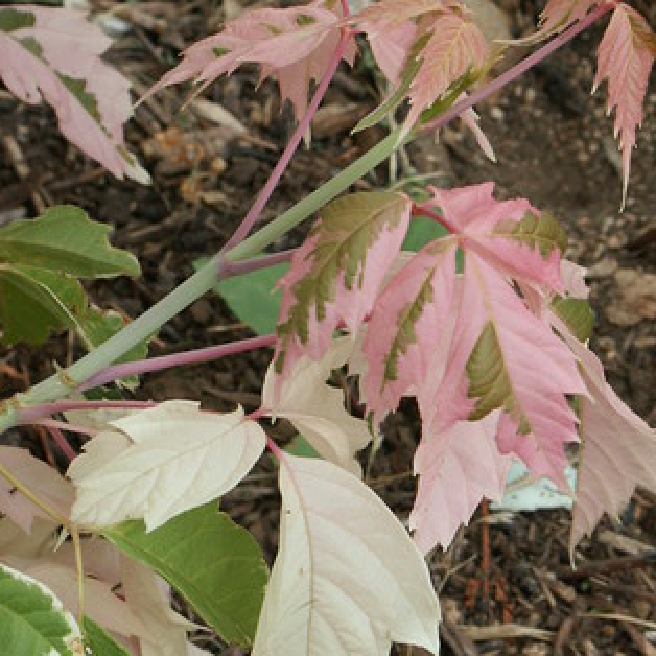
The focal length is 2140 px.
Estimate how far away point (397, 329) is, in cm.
56.2
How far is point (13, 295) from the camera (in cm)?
71.7
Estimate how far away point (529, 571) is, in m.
0.877
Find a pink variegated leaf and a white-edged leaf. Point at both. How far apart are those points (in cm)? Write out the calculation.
Pink variegated leaf: at (521, 372), depth ≈ 55.3 cm
White-edged leaf: at (335, 600), depth ≈ 58.3 cm
Offset across the image ≈ 8.0 cm
Depth offset = 58.3 - 55.3 = 3.0 cm
Straight-line distance = sqrt(offset across the image^2 + depth offset^2) = sqrt(8.0^2 + 3.0^2) = 8.5 cm
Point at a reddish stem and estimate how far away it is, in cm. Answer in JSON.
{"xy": [289, 149], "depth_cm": 63.5}
